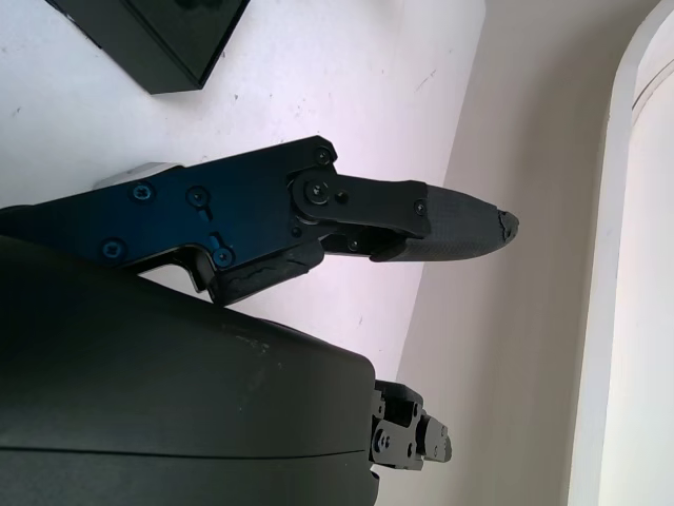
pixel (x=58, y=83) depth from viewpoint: 0.171 m
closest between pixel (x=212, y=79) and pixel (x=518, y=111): Pixel (x=212, y=79)
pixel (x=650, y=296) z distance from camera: 0.833 m
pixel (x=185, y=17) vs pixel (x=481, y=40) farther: Pixel (x=481, y=40)
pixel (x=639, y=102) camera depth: 0.994 m
